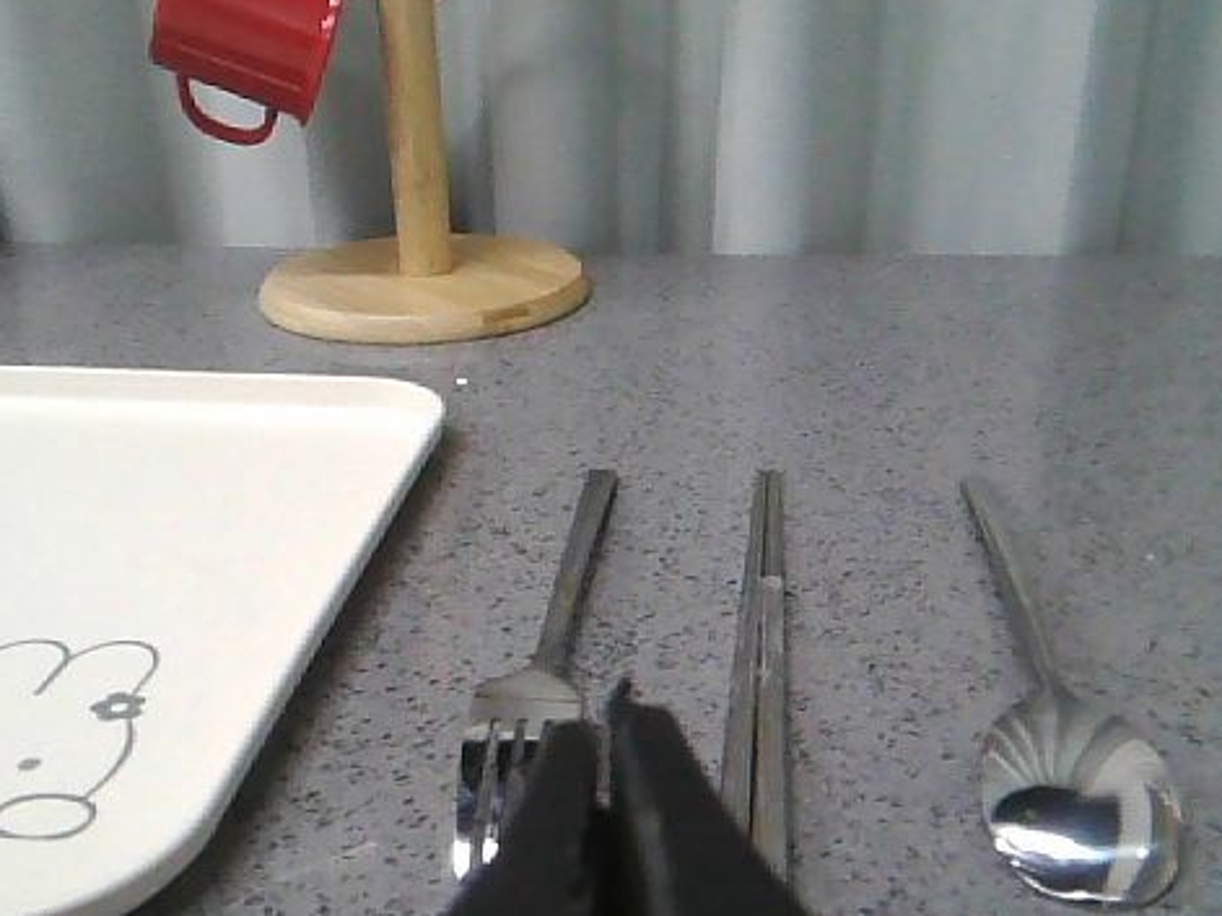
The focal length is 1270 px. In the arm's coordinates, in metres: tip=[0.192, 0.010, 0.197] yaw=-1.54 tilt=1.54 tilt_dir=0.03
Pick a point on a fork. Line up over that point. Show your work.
Fork: at (548, 650)
Spot straight below the gripper: below the picture
Offset right in the picture ~ -0.017 m
Offset up in the picture ~ 0.175 m
Picture right, in the arm's axes = (cos(yaw), sin(yaw)) = (cos(-1.54), sin(-1.54)) = (0.031, -1.000)
Picture up, in the arm's axes = (-sin(yaw), cos(yaw)) = (1.000, 0.031)
Move = offset right * picture right + offset up * picture up = -0.017 * (0.031, -1.000) + 0.175 * (1.000, 0.031) = (0.174, 0.022) m
Target = tip + move = (0.192, 0.010) + (0.174, 0.022) = (0.366, 0.032) m
Distance to move = sqrt(0.174**2 + 0.022**2) = 0.175 m
Lined up to begin with (within 0.02 m)? 0.175 >= 0.02, so no
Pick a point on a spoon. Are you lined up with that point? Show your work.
Spoon: at (1065, 753)
Spot straight below the gripper: below the picture
Offset right in the picture ~ 0.093 m
Offset up in the picture ~ 0.130 m
Picture right, in the arm's axes = (cos(yaw), sin(yaw)) = (cos(-1.54), sin(-1.54)) = (0.031, -1.000)
Picture up, in the arm's axes = (-sin(yaw), cos(yaw)) = (1.000, 0.031)
Move = offset right * picture right + offset up * picture up = 0.093 * (0.031, -1.000) + 0.130 * (1.000, 0.031) = (0.133, -0.089) m
Target = tip + move = (0.192, 0.010) + (0.133, -0.089) = (0.325, -0.079) m
Distance to move = sqrt(0.133**2 + (-0.089)**2) = 0.160 m
Lined up (within 0.02 m)? 0.160 >= 0.02, so no
